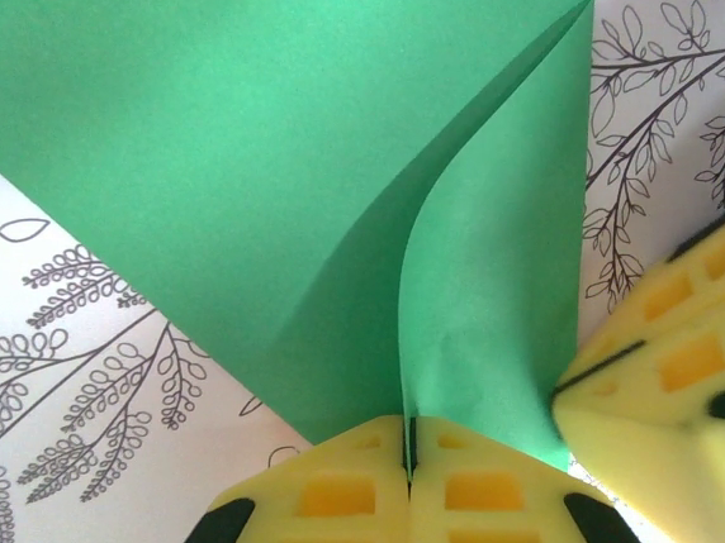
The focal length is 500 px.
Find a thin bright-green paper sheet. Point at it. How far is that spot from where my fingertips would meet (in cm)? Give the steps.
Where the fingertips would meet: at (409, 440), depth ≈ 9.4 cm
Thin bright-green paper sheet: at (323, 152), depth ≈ 8.5 cm
Forward = object depth - fingertip depth = 8.5 - 9.4 = -0.9 cm
Right of the fingertips ≈ -1.5 cm
Down from the fingertips ≈ -5.3 cm
Distance = √(forward² + right² + down²) = √((-0.9)² + (-1.5)² + (-5.3)²) = 5.6 cm
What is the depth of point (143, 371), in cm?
8.3
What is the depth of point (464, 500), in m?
0.072
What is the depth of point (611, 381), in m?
0.082
